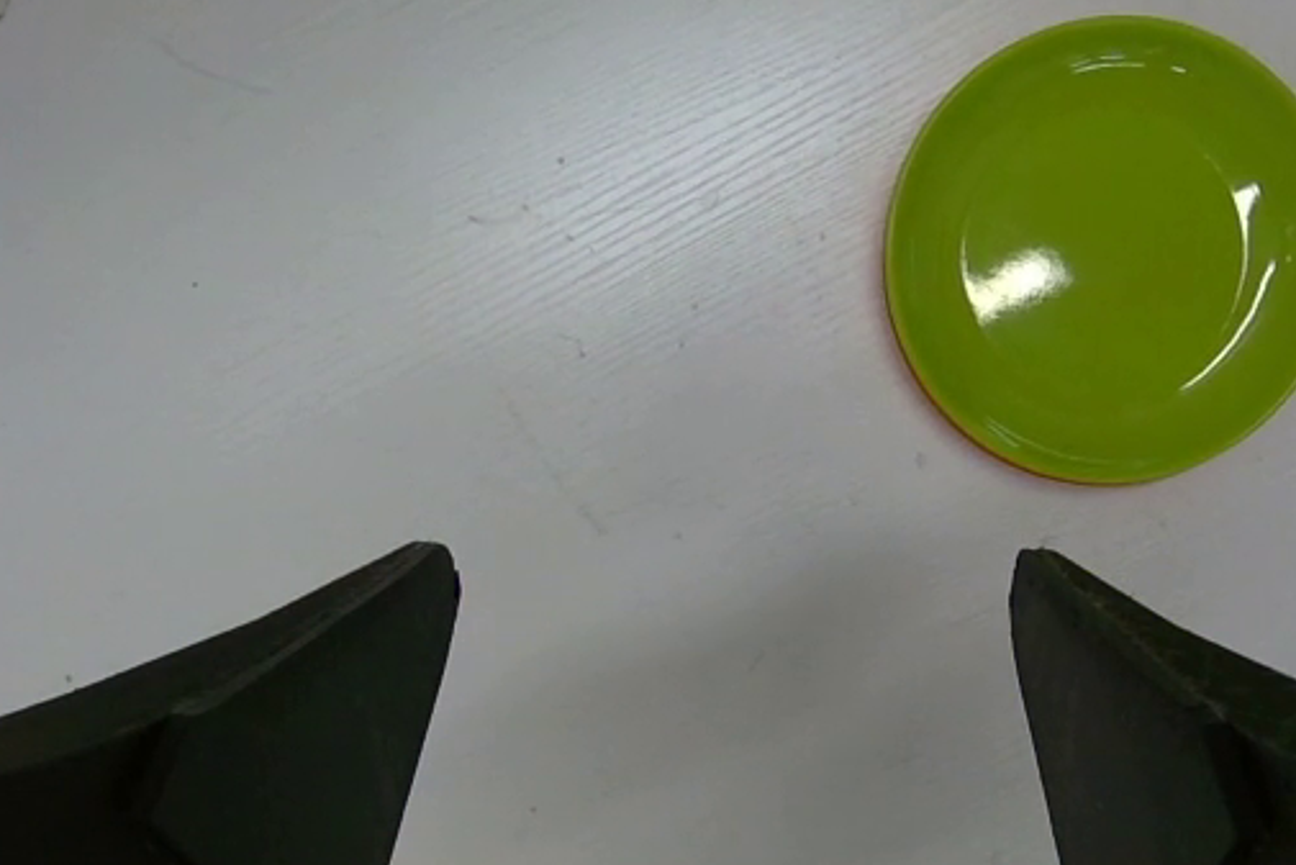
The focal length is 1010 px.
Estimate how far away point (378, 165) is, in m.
0.350
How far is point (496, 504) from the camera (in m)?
0.361
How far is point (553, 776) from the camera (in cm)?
37.1
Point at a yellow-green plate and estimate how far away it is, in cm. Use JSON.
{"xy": [1117, 239], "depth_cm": 34.2}
